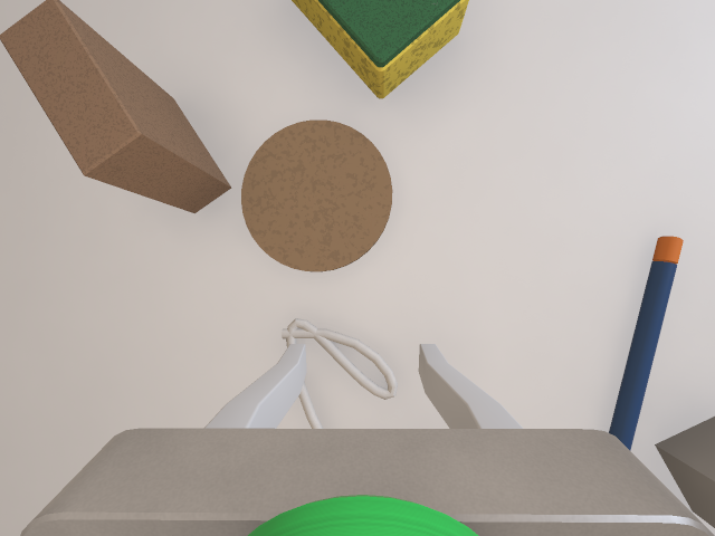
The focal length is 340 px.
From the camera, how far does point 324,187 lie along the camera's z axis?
19.3 centimetres

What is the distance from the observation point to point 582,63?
0.188m

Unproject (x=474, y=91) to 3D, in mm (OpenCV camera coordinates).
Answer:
(67, -101, 192)

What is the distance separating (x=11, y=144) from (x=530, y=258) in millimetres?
325

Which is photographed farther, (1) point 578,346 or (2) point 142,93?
(1) point 578,346

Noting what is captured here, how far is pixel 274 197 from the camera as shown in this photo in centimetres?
19.5

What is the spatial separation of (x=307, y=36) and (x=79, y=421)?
271 millimetres

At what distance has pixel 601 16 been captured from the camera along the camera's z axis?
18.8 centimetres

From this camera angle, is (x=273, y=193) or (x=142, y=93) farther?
(x=273, y=193)

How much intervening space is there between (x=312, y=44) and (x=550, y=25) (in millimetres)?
137

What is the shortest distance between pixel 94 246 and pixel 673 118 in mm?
343

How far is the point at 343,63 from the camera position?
19.8 cm

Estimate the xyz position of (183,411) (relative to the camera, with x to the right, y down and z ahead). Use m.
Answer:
(-0.103, 0.085, 0.199)

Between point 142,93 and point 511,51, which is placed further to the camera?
point 511,51

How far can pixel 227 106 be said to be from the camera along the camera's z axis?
203mm

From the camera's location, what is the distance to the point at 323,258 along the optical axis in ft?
0.629

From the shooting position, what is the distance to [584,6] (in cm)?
18.9
